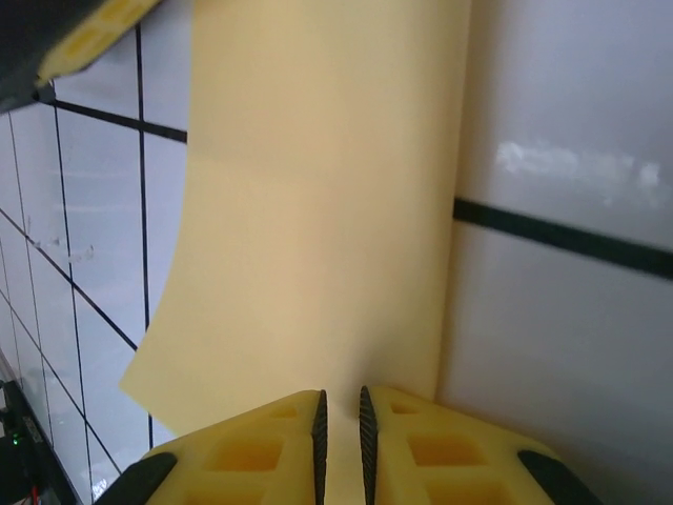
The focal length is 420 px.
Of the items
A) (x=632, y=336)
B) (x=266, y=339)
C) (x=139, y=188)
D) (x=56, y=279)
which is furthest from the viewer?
(x=56, y=279)

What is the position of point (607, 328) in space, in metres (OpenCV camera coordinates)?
(0.040, 0.011, 0.061)

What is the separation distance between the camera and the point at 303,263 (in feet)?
0.343

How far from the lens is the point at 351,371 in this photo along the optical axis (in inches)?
3.91

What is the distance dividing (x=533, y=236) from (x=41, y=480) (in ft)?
1.578

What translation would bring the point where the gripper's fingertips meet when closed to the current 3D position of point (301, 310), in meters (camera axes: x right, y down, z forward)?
(-0.011, -0.020, 0.015)

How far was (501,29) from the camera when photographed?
6.4cm

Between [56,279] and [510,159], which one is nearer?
[510,159]

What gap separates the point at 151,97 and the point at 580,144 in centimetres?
13.3

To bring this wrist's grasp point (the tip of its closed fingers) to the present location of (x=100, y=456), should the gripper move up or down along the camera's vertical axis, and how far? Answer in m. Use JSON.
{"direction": "down", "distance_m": 0.094}

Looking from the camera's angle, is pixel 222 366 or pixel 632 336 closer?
pixel 632 336

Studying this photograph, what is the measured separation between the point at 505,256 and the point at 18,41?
97 millimetres

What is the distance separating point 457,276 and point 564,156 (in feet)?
0.086

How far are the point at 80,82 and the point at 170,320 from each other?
0.378 ft

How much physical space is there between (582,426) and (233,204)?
9.7 centimetres

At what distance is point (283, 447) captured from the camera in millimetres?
66

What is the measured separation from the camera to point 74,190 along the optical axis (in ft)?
0.697

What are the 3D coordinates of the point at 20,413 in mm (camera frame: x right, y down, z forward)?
(-320, 159, 418)

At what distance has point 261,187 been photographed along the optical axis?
110mm

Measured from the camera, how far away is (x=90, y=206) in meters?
0.199

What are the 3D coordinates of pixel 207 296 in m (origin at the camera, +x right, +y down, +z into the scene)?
(-0.043, 0.013, 0.139)

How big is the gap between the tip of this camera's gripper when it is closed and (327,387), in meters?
0.014

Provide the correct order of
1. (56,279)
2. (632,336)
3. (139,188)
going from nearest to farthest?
1. (632,336)
2. (139,188)
3. (56,279)

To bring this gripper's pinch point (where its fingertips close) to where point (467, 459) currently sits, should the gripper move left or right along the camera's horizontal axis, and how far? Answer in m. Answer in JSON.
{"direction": "right", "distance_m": 0.019}

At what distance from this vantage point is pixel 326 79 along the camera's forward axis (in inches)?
3.46

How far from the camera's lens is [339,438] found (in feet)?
0.346
